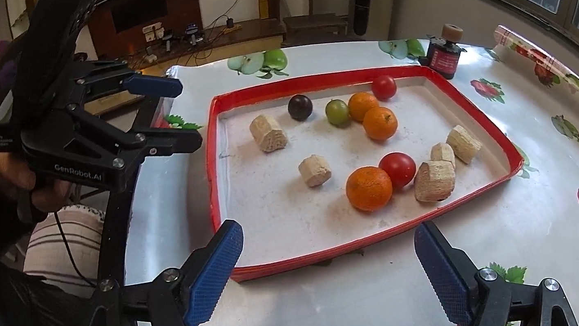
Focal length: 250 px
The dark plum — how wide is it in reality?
The dark plum: about 28 millimetres.
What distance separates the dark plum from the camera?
The dark plum sits about 270 millimetres away.
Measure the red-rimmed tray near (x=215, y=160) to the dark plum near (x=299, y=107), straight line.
Best guess: 107 millimetres.
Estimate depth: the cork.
329 millimetres.
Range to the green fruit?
Looks like 267 millimetres.
